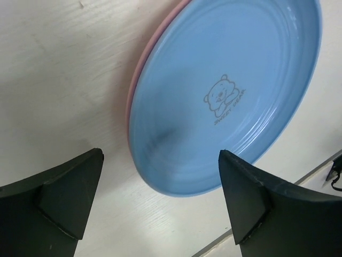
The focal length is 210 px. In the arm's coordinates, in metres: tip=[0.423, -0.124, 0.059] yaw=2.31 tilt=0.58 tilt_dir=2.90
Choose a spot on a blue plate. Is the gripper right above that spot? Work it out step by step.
Blue plate: at (224, 91)
Where the gripper would land: (145, 136)
Offset right in the picture ~ 0.081 m
Offset up in the picture ~ 0.021 m
Picture right, in the arm's axes = (cos(yaw), sin(yaw)) = (cos(2.31), sin(2.31)) = (-0.674, 0.739)
Picture up, in the arm's axes = (-sin(yaw), cos(yaw)) = (-0.739, -0.674)
Move = offset right * picture right + offset up * picture up = 0.081 * (-0.674, 0.739) + 0.021 * (-0.739, -0.674) = (-0.070, 0.046) m
Goal = tip + move = (0.423, -0.124) + (-0.070, 0.046) = (0.353, -0.078) m
Length of the move = sqrt((-0.070)**2 + 0.046**2) = 0.084 m
Lined up (within 0.02 m)? 0.084 >= 0.02, so no
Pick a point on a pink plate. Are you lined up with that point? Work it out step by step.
Pink plate: at (143, 64)
Where the gripper would land: (145, 136)
Offset right in the picture ~ 0.002 m
Offset up in the picture ~ 0.056 m
Picture right, in the arm's axes = (cos(yaw), sin(yaw)) = (cos(2.31), sin(2.31)) = (-0.674, 0.739)
Picture up, in the arm's axes = (-sin(yaw), cos(yaw)) = (-0.739, -0.674)
Move = offset right * picture right + offset up * picture up = 0.002 * (-0.674, 0.739) + 0.056 * (-0.739, -0.674) = (-0.043, -0.036) m
Goal = tip + move = (0.423, -0.124) + (-0.043, -0.036) = (0.380, -0.160) m
Length of the move = sqrt((-0.043)**2 + (-0.036)**2) = 0.056 m
Lined up (within 0.02 m)? 0.056 >= 0.02, so no
